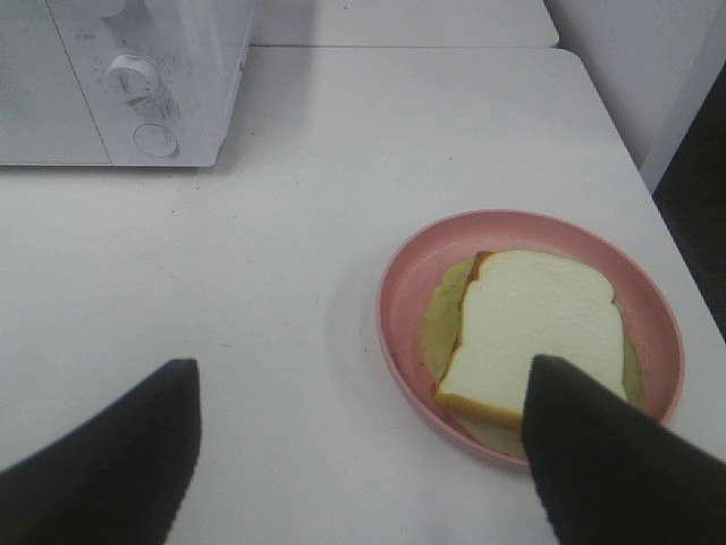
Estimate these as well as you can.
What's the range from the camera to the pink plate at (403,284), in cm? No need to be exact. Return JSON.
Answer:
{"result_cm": 43}
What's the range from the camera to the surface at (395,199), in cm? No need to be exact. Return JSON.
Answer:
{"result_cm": 52}
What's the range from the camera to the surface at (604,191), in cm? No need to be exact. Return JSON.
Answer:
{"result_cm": 53}
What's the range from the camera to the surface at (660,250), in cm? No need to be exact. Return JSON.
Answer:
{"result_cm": 48}
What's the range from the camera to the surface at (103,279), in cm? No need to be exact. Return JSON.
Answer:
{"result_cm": 46}
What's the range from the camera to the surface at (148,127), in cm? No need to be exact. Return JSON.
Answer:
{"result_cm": 49}
